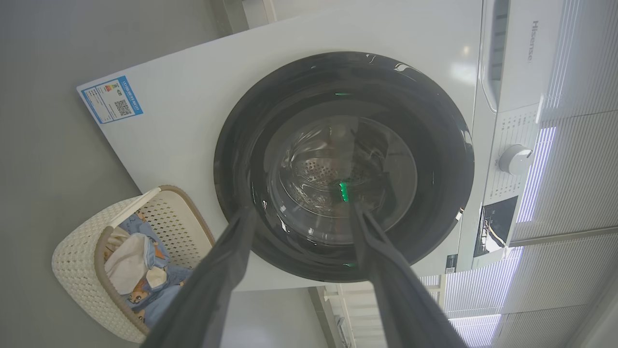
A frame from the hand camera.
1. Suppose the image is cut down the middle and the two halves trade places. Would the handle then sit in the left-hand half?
Yes.
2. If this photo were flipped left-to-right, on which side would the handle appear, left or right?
Left.
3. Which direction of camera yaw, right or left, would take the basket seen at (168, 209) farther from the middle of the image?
Right.
